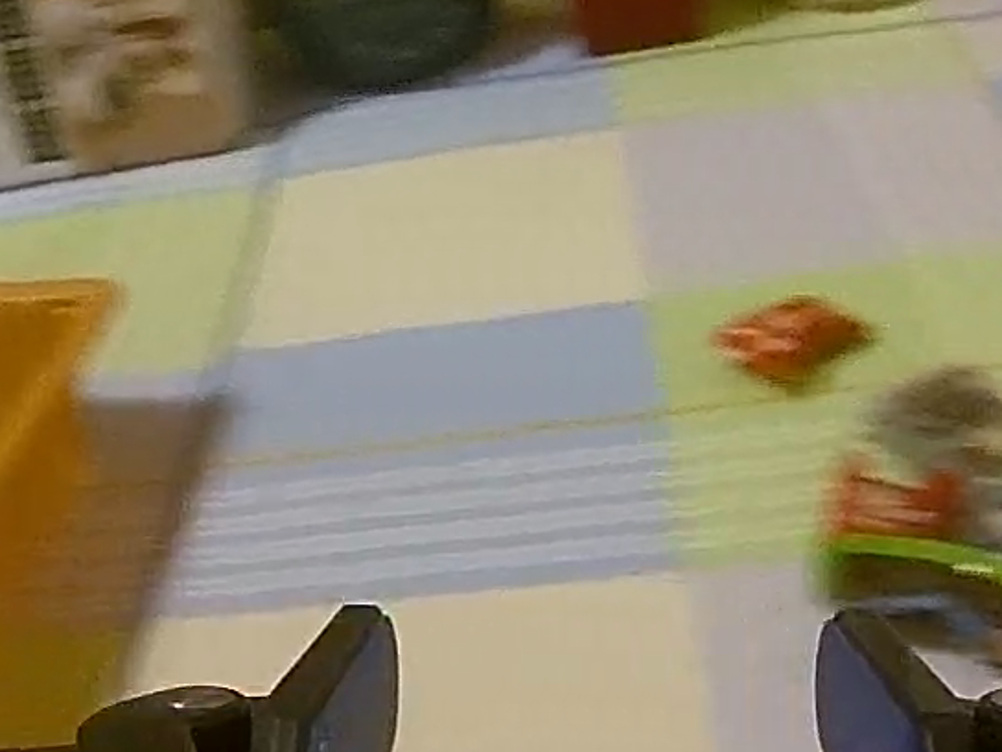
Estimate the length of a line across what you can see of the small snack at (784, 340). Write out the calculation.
Physical size ≈ 4.0 cm
Endpoints: (742, 368), (837, 307)
Size in pixels = √((837 - 742)² + (368 - 307)²) = 113 px
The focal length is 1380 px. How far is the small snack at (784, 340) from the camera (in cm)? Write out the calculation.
Depth = focal length × physical size / size in pixels = 1380 × 4.0 / 113 = 48.8 cm
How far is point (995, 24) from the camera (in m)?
0.68
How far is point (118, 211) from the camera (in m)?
0.66
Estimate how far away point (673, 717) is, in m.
0.36
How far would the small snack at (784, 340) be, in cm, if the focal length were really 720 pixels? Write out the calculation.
Depth = focal length × physical size / size in pixels = 720 × 4.0 / 113 = 25.5 cm
